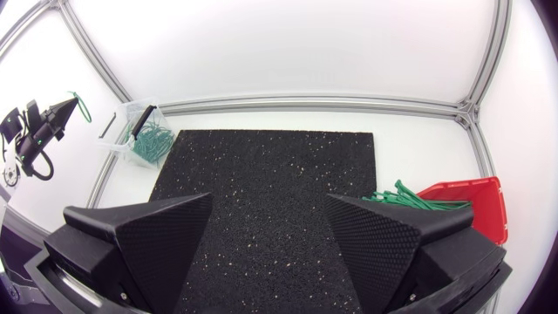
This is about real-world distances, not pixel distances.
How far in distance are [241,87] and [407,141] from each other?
0.512 meters

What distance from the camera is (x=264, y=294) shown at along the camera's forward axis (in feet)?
1.013

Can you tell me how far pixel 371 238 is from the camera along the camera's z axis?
62 mm

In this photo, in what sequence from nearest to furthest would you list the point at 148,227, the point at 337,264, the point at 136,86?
the point at 148,227
the point at 337,264
the point at 136,86

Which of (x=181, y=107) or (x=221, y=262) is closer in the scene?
(x=221, y=262)

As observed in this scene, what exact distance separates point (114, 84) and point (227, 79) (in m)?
0.547

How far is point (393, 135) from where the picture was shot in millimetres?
450

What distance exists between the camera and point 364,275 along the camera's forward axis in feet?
0.209

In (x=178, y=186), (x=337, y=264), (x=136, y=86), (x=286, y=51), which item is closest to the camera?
(x=337, y=264)

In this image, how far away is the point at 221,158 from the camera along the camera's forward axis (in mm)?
523

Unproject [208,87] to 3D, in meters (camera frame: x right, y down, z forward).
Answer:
(-0.209, -0.200, 0.625)

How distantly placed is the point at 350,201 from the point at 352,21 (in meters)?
0.434

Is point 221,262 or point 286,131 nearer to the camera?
point 221,262

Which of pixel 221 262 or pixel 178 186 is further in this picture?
pixel 178 186

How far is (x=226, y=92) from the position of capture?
630 mm

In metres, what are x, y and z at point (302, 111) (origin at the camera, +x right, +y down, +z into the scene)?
(0.092, -0.105, 0.569)

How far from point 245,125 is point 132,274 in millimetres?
561

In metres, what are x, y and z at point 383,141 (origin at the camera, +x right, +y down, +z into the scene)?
(0.287, -0.014, 0.449)

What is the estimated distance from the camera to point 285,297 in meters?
0.297

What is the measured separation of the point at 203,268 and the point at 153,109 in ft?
1.430

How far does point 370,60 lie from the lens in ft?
1.389

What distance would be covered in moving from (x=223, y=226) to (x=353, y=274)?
38.7 cm

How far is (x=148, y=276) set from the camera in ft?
0.159
